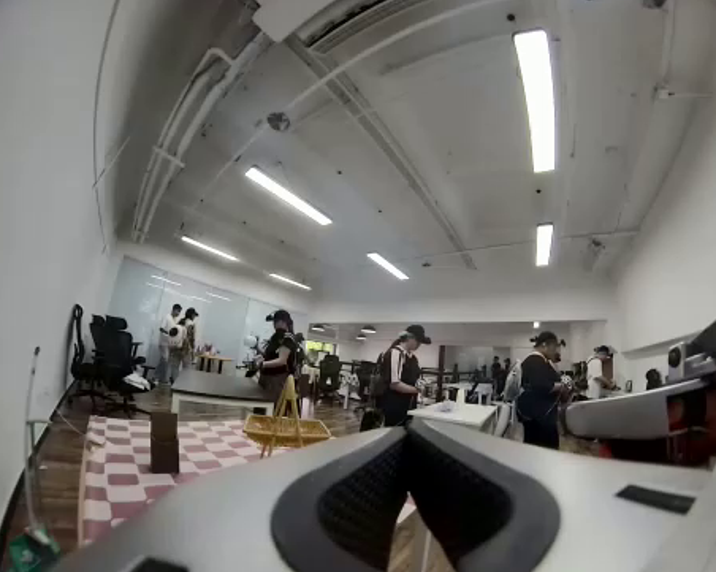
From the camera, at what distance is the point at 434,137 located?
88.66 inches

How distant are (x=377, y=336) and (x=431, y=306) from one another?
153.6cm

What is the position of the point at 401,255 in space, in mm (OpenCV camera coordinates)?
(983, -700, 5356)

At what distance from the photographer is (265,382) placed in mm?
2371

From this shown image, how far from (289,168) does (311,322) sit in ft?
14.56

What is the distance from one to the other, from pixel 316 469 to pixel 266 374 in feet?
8.78

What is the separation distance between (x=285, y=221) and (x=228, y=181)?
4.410 feet

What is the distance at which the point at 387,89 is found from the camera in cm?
186.1

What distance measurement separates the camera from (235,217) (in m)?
4.97

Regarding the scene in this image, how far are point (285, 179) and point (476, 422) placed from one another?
3.95 metres

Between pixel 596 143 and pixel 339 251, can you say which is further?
pixel 339 251

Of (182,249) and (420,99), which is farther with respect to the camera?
(182,249)

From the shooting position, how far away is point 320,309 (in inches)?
270.71

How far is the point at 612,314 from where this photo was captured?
9.571 ft

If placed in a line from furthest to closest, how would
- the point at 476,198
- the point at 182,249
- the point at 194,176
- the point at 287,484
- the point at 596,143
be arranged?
the point at 182,249 → the point at 194,176 → the point at 476,198 → the point at 596,143 → the point at 287,484

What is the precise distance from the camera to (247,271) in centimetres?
568.1

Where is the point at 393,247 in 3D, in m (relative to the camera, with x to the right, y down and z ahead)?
(0.760, -0.835, 5.097)

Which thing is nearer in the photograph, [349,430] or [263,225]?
[349,430]

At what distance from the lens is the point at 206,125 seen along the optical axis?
263.4 centimetres

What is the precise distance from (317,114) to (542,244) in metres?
3.18

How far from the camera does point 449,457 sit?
6.9 cm

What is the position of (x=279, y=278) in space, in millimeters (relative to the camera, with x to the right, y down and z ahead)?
(-1991, -214, 6034)

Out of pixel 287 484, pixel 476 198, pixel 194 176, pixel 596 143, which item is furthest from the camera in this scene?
pixel 194 176
